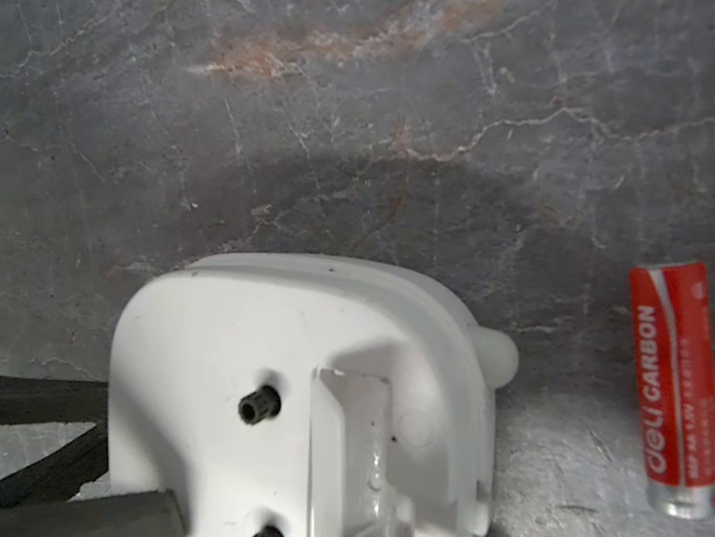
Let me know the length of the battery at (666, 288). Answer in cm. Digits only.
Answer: 5
